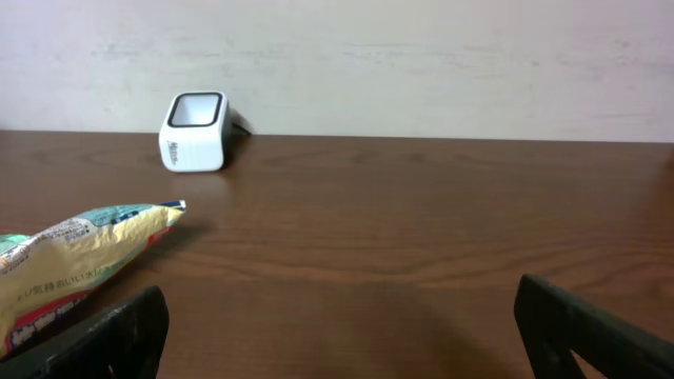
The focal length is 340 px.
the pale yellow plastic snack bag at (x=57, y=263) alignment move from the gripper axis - 8.0 inches to the left, 3.2 inches down
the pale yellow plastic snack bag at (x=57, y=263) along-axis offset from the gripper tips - 5.1 inches
